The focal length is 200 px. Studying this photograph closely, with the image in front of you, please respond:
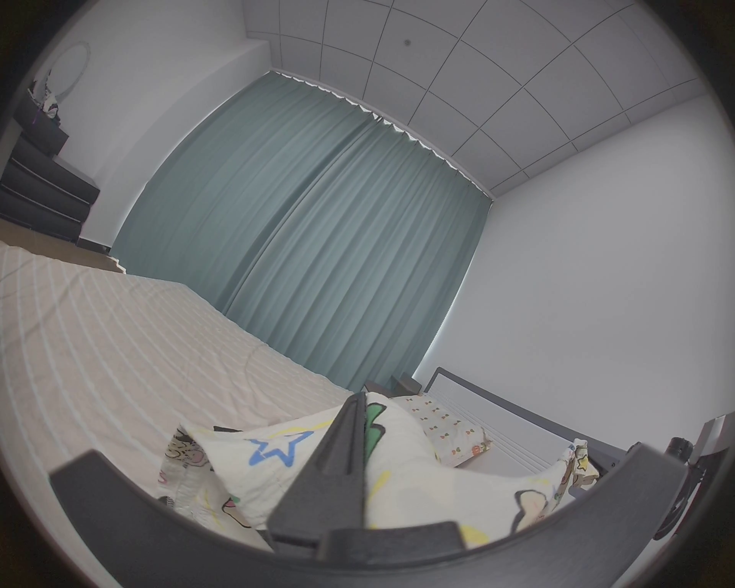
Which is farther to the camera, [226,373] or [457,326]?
[457,326]

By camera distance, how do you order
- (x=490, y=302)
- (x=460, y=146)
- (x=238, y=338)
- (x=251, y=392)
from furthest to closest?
(x=460, y=146) > (x=490, y=302) > (x=238, y=338) > (x=251, y=392)

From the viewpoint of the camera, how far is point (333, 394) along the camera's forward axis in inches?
42.58

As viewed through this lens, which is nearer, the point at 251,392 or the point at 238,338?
the point at 251,392

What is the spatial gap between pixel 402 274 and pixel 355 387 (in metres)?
1.08

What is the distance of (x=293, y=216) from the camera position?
1.55 m

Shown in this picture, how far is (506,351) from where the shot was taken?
3.231 ft

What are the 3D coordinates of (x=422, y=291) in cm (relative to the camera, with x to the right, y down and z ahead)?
(51.9, -2.0, 179.3)

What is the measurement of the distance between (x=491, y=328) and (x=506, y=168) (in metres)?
1.73

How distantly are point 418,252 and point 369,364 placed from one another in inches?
43.28

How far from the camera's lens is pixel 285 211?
5.066 ft

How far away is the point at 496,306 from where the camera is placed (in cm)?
126.4

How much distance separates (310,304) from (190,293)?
35.24 inches

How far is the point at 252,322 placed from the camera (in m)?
1.45

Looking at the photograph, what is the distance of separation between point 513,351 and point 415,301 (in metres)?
0.96

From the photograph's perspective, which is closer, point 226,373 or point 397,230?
point 226,373

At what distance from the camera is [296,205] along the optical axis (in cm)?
156.1

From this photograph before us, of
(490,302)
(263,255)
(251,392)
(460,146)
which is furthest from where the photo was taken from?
(460,146)

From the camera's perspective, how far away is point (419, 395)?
1.26 m

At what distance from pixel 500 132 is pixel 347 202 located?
5.312 feet

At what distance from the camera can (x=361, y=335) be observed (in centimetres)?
164.7

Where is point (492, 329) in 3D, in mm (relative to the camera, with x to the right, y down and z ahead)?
(851, 239, 1189)

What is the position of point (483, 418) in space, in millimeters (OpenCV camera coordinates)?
(614, 651, 835)
